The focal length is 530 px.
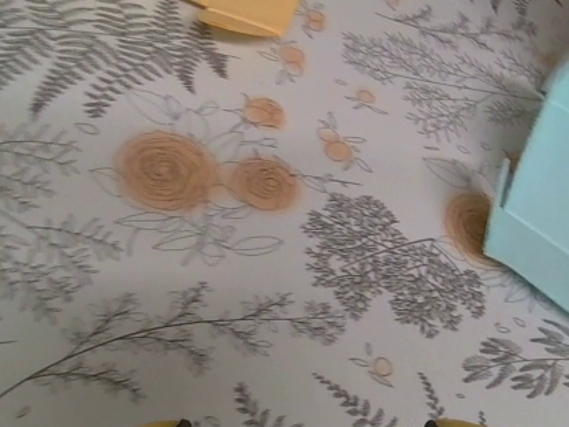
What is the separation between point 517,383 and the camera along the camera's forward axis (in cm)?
21.2

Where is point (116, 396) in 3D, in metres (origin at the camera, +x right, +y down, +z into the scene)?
(-0.055, 0.060, 0.171)

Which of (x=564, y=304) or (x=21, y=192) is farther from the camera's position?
(x=564, y=304)

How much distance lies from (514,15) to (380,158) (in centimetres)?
18.0

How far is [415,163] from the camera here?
0.262 m

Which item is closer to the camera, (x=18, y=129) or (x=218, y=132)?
(x=18, y=129)

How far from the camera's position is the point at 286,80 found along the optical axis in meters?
0.267

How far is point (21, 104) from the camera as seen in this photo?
219mm

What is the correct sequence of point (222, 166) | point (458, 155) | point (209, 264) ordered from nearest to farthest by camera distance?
point (209, 264) → point (222, 166) → point (458, 155)

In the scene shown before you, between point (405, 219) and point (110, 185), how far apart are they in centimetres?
12.7

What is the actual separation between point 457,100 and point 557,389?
158 mm

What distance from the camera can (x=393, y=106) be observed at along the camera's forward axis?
27.9 centimetres

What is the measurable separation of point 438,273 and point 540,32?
0.717ft

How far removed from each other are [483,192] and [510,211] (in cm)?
2.2

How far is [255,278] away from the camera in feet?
0.677

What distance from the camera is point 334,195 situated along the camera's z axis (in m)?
0.238

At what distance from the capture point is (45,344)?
0.570 feet

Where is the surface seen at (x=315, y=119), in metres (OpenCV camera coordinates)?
(0.015, -0.045, 0.259)

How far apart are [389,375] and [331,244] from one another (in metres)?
0.058

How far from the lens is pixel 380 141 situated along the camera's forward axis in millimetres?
263

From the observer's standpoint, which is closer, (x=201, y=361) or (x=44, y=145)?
(x=201, y=361)

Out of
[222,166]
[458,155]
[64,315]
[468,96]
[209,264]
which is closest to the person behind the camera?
[64,315]

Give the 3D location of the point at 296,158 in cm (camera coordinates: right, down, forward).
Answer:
(0.5, -2.5, 24.3)
